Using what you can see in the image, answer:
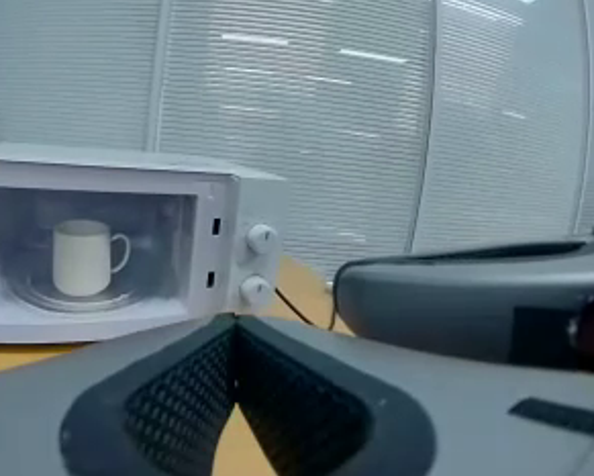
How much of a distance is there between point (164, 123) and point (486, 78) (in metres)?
1.476

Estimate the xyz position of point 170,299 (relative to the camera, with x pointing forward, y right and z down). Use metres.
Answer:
(0.474, -0.197, 0.104)

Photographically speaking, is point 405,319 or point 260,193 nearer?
point 405,319

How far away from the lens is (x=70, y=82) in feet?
3.040

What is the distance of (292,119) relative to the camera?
1.144 meters

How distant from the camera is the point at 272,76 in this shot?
1.075 metres

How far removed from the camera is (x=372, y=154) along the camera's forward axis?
124.9 cm

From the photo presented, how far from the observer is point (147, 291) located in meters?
0.478

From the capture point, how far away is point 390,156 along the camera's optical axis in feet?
4.155

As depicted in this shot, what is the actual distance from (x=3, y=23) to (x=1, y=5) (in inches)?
4.05

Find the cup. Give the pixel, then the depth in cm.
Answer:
[88,256], 38.4 cm

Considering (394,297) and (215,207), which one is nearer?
(394,297)

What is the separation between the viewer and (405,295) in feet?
0.327

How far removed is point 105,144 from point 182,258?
3.035ft

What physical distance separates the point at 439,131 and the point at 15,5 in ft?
6.627

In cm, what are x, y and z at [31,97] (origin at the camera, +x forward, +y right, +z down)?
(90.6, -111.7, -54.7)

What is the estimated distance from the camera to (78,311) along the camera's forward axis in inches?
15.08

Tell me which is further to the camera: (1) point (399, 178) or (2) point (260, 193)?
(1) point (399, 178)
